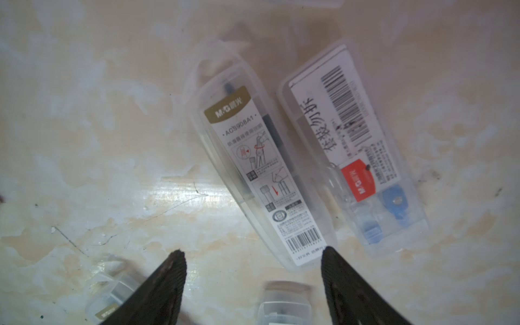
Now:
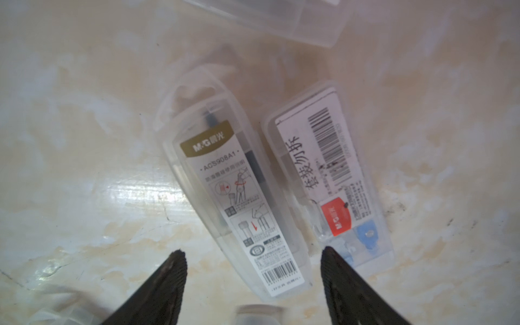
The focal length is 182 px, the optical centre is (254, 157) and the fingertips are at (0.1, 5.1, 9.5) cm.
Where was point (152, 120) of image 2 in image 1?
[180, 97]
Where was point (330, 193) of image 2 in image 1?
[350, 155]
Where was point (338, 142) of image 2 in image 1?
[354, 100]
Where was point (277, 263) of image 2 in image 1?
[300, 230]
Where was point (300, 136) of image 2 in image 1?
[314, 97]
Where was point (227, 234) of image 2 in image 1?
[250, 199]
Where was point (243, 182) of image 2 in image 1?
[261, 146]
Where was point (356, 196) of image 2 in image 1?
[378, 157]
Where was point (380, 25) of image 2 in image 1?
out of view
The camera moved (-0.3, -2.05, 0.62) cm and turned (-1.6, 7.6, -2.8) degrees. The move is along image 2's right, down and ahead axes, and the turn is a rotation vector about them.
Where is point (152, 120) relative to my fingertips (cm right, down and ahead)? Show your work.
In image 1: (180, 97)
Lens distortion: small
Corrected for the turn = (180, 97) rotated by (1.6, -7.6, 2.8) degrees = (153, 83)
Parallax in y = 83 - 120 = -37 px
Pixels from centre = 83 - 157 = -74 px
Depth = (focal length · move down - pixels from centre · move ahead) / parallax = (182 · (-2.05) - (-74) · 0.62) / (-37) = (-373.1 - (-45.88)) / (-37) = -327.22 / (-37) = 8.8 cm
Right of the camera = (x - centre x) · depth / focal length = (152 - 254) · 8.8 / 182 = -4.9 cm
Down from the camera = (y - centre y) · depth / focal length = (120 - 157) · 8.8 / 182 = -1.8 cm
Offset = (right, down, depth) - fingertips = (-4.9, -1.8, 8.8) - (0.1, 5.1, 9.5) = (-5.0, -6.9, -0.7) cm
Would the fingertips close on that exact spot? no
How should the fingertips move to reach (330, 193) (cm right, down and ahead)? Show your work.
In image 1: (350, 155)
Lens distortion: small, but non-square pixels can throw off triangulation
Estimated depth ≈ 10.4 cm
Right of the camera ≈ 4.4 cm
Down from the camera ≈ 1.9 cm
Offset = (right, down, depth) - fingertips = (4.4, 1.9, 10.4) - (0.1, 5.1, 9.5) = (4.3, -3.2, 0.9) cm
Would the fingertips close on that exact spot? no
